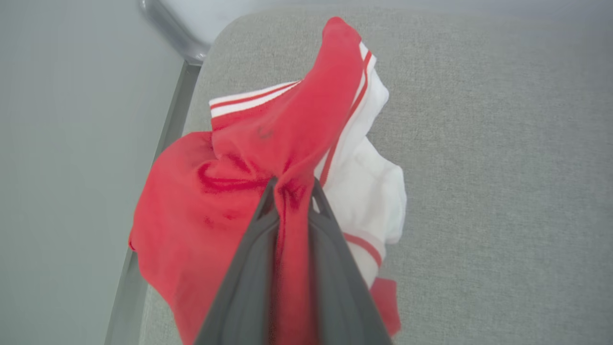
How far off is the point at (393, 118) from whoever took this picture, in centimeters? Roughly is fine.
~22 cm
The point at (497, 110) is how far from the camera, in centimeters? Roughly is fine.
~21 cm
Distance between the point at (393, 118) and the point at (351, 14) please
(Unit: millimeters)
~143 mm
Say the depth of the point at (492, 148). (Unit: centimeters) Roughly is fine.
~21 cm
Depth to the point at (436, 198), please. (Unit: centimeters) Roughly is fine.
~20 cm
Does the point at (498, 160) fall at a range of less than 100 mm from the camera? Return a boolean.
False
